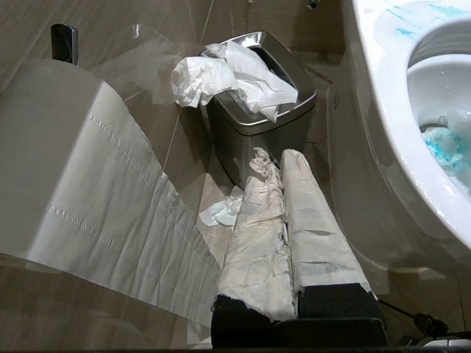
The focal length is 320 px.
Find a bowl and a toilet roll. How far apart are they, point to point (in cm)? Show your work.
Bowl: at (395, 146), depth ≈ 35.8 cm
Toilet roll: at (32, 162), depth ≈ 13.2 cm
Gap across the image ≈ 25.5 cm
Depth gap = 35.8 − 13.2 = 22.6 cm
Straight-line distance = √(gap across the image² + depth gap²) = √(25.5² + 22.6²) = 34.1 cm
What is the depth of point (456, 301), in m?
0.655
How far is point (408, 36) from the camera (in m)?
0.446
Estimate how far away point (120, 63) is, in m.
0.337
